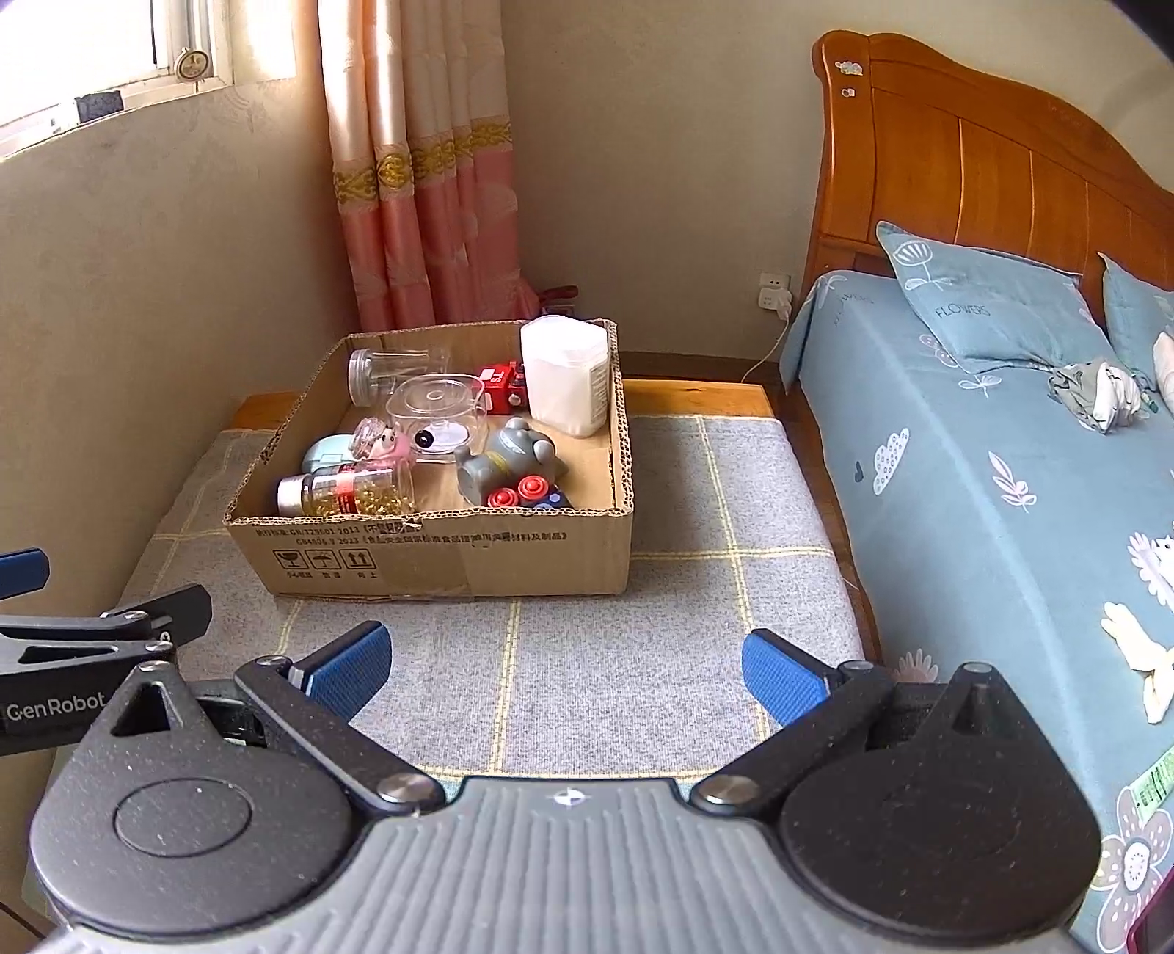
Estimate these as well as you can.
Query: In the image, should the red toy seen at (503, 382) move up or down to reach the cardboard box seen at (454, 548)?
Result: down
Query: Looking at the gripper camera image, is the white container seen at (564, 352) wider than 4.5 inches?
Result: no
Query: Looking at the picture, is the cardboard box seen at (454, 548) down or up from the white container seen at (564, 352)? Just say which.
Result: down
Query: In the camera's frame, what displacement brings the grey toy seen at (515, 452) to where the red toy seen at (503, 382) is? Give left/right, up/down and forward/back. I need it in inches.
Result: 0.7 left; 2.6 up; 3.4 forward
Query: does moving the cardboard box seen at (454, 548) to the red toy seen at (503, 382) mean bringing it closer to the camera or farther from the camera?
Result: farther
